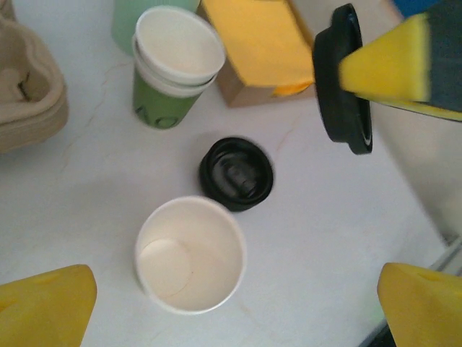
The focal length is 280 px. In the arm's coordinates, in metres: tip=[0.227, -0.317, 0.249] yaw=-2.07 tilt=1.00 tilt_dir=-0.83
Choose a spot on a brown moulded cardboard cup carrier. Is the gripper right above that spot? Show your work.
Brown moulded cardboard cup carrier: at (34, 110)
Going straight down, the gripper lands at: (133, 305)
Error right in the picture ≈ -0.111 m
Error up in the picture ≈ 0.139 m
Picture right, in the arm's axes = (cos(yaw), sin(yaw)) = (cos(-2.07), sin(-2.07)) = (-0.479, -0.878)
Picture up, in the arm's axes = (-sin(yaw), cos(yaw)) = (0.878, -0.479)
Move = error right × picture right + error up × picture up = -0.111 × (-0.479, -0.878) + 0.139 × (0.878, -0.479) = (0.175, 0.031) m
Goal = tip + move = (0.227, -0.317) + (0.175, 0.031) = (0.402, -0.286) m
Distance to move = √(0.175² + 0.031²) = 0.178 m
Lined up (within 0.02 m)? 0.178 ≥ 0.02, so no
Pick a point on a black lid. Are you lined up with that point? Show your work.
Black lid: at (234, 170)
Going straight down, the gripper lands at: (133, 305)
Error right in the picture ≈ 0.097 m
Error up in the picture ≈ 0.155 m
Picture right, in the arm's axes = (cos(yaw), sin(yaw)) = (cos(-2.07), sin(-2.07)) = (-0.479, -0.878)
Picture up, in the arm's axes = (-sin(yaw), cos(yaw)) = (0.878, -0.479)
Move = error right × picture right + error up × picture up = 0.097 × (-0.479, -0.878) + 0.155 × (0.878, -0.479) = (0.090, -0.159) m
Goal = tip + move = (0.227, -0.317) + (0.090, -0.159) = (0.317, -0.476) m
Distance to move = √(0.090² + (-0.159)²) = 0.183 m
Lined up (within 0.02 m)? 0.183 ≥ 0.02, so no
